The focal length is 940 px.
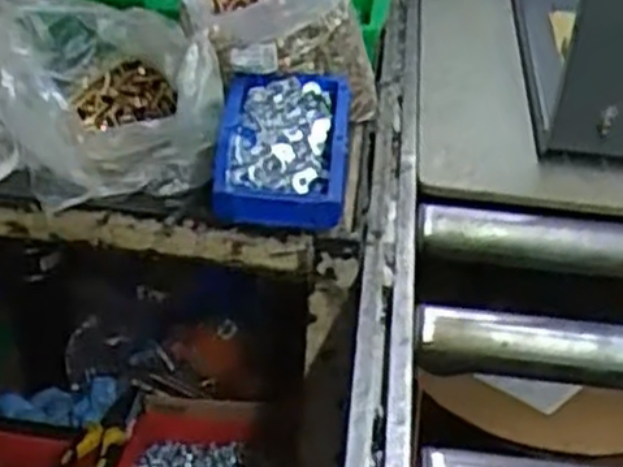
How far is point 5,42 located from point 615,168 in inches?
22.36

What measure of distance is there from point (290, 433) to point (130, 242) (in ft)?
1.091

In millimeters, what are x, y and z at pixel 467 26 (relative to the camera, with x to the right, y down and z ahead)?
(167, -221, 1016)

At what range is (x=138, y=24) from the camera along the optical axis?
80.5 centimetres

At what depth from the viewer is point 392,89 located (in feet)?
3.189

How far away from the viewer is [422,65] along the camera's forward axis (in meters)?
1.018

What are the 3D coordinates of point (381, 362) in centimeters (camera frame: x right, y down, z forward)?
(4.9, 8.9, 64.7)

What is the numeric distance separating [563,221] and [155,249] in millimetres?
352

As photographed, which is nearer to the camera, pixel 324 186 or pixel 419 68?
pixel 324 186

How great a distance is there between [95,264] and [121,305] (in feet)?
0.213

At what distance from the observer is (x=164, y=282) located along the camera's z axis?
107.4cm

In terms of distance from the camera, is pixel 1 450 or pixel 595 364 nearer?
pixel 595 364

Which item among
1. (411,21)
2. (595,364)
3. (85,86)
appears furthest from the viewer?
(411,21)

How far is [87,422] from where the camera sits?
0.994m

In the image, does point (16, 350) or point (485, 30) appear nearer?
point (485, 30)

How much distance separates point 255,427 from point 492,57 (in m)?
0.470

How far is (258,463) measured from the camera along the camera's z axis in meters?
1.023

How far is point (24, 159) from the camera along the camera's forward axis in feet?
2.498

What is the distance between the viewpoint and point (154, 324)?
3.695 feet

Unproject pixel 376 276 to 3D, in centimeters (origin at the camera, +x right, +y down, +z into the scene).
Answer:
(5.1, 3.4, 73.0)

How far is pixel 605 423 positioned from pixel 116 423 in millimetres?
499

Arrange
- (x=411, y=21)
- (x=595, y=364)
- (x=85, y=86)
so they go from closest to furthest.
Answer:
(x=595, y=364) < (x=85, y=86) < (x=411, y=21)

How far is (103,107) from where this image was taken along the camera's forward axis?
0.818 meters
